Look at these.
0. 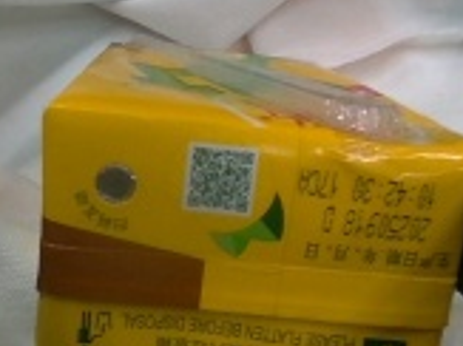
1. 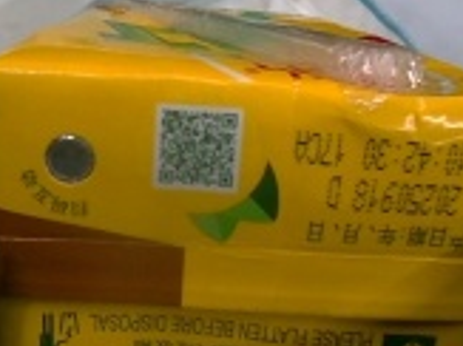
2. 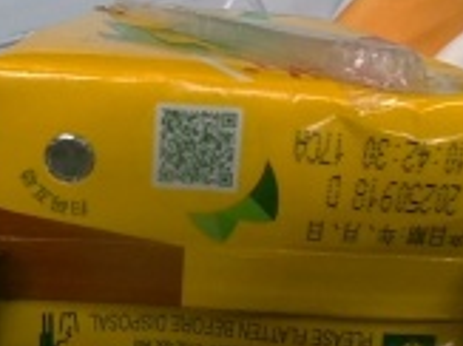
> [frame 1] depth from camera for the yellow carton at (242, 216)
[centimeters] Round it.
8 cm or so.
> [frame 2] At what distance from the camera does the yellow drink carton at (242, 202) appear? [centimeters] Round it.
It's about 8 cm away.
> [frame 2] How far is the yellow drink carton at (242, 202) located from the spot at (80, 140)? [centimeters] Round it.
The distance is about 2 cm.
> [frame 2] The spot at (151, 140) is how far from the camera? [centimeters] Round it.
The spot at (151, 140) sits about 7 cm away.
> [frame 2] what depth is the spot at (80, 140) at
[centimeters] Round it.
Looks like 7 cm.
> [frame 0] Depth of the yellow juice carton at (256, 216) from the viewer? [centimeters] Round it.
9 cm, roughly.
